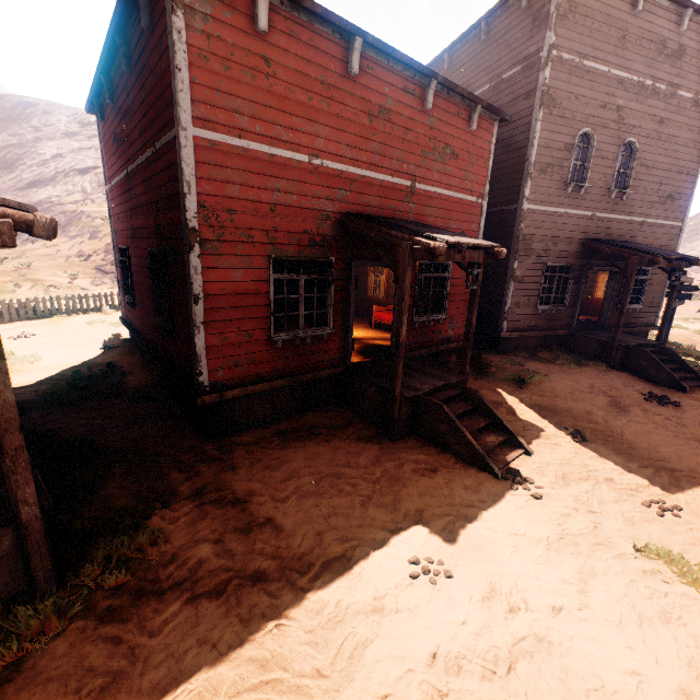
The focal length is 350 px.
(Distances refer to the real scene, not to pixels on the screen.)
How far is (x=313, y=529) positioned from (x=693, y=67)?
18.1 metres

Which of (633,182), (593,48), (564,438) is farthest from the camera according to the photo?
(633,182)

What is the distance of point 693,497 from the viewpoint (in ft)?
17.7

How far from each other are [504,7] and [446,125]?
6707mm

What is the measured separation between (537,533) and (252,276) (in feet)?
18.7

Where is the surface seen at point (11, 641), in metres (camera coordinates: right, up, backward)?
(-2.97, -2.56, -3.07)

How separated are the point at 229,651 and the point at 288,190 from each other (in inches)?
244

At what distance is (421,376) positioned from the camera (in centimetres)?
744

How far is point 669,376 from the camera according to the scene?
10.3m

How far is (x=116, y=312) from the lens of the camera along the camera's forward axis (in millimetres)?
16078

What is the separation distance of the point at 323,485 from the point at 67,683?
316 centimetres

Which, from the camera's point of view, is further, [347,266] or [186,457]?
[347,266]

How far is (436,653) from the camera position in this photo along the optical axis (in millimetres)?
3105

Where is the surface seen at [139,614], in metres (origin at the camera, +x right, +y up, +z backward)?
(-2.01, -2.52, -3.34)

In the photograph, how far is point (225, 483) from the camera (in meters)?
5.21

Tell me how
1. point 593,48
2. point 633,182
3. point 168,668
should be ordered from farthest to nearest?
point 633,182 → point 593,48 → point 168,668

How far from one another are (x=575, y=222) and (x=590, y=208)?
71 cm

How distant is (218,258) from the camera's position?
5605 mm

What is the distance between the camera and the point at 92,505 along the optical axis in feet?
15.1

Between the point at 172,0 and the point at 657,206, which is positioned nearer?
the point at 172,0

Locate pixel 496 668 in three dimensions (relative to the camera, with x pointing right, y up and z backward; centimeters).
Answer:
(126, -275, -302)

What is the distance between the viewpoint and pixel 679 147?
12.3m
